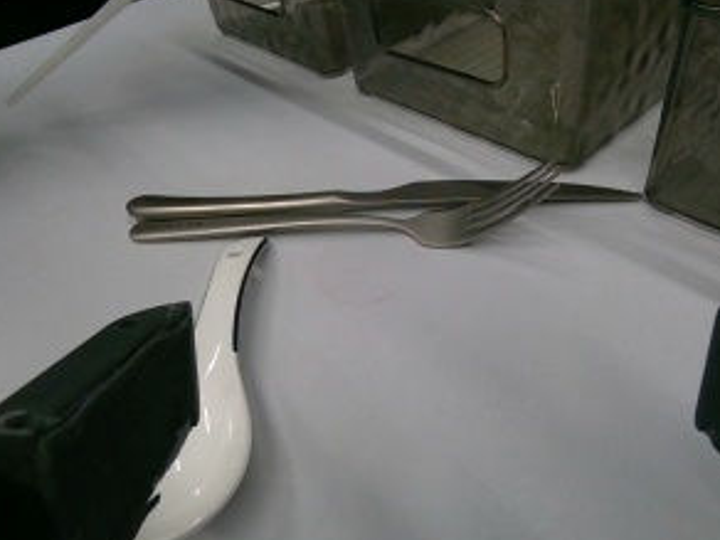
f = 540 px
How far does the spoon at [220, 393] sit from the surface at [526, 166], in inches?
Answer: Looks like 6.3 in.
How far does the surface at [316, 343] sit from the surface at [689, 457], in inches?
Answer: Looks like 4.7 in.
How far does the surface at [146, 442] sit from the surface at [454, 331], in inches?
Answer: Looks like 4.9 in.
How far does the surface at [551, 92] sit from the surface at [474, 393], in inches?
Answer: Looks like 5.0 in.
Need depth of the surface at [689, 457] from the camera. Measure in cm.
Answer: Approximately 13.6 cm.
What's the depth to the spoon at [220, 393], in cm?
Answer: Approximately 17.1 cm.
